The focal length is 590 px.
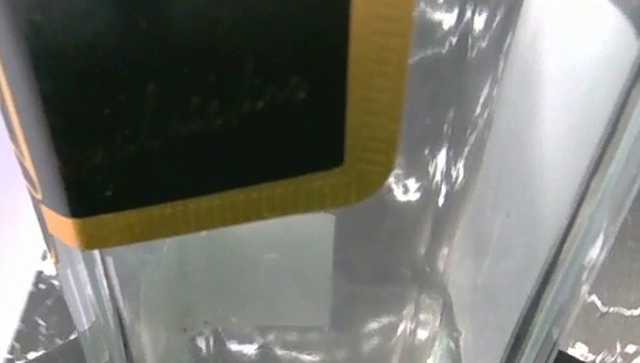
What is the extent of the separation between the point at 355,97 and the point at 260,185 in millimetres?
12

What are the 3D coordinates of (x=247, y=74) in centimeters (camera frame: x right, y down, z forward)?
(-0.6, -0.9, 5.2)

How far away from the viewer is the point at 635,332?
0.666ft

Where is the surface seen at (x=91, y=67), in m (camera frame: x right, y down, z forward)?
(-0.019, -0.009, 0.050)

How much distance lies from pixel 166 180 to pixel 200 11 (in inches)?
0.62

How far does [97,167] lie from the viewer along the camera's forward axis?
0.054 meters

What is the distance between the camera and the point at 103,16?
4.9cm

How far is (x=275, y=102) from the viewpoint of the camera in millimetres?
53

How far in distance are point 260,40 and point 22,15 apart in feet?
0.062

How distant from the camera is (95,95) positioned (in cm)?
5.1

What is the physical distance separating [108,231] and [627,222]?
0.216 meters

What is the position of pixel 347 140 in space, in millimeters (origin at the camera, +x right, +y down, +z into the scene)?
(3, -4, 55)

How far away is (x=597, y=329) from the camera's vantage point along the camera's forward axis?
211 millimetres

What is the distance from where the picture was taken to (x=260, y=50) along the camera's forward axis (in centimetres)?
5.1

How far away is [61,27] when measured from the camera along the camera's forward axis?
0.049 metres

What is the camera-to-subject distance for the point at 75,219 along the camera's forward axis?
5.6 centimetres
